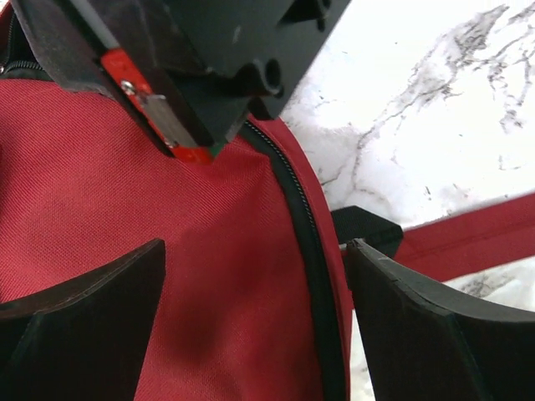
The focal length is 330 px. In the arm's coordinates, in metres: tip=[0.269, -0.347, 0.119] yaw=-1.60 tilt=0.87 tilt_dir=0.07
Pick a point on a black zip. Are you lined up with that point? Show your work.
Black zip: pixel (305, 241)
Going straight down, the gripper lands at: (257, 243)
Offset right in the image ≈ 0.023 m
Offset up in the image ≈ 0.001 m
Image right, in the arm's axes = (cos(yaw), sin(yaw)) = (cos(-1.60), sin(-1.60)) = (-0.029, -1.000)
Image up, in the arm's axes = (-sin(yaw), cos(yaw)) = (1.000, -0.029)
Move = offset right × image right + offset up × image up = 0.023 × (-0.029, -1.000) + 0.001 × (1.000, -0.029) = (0.000, -0.023) m
New position = tip + move = (0.269, -0.347) + (0.000, -0.023) = (0.269, -0.370) m
Distance to move = √(0.000² + (-0.023)²) = 0.023 m
Lined up (within 0.02 m)? 0.023 ≥ 0.02, so no
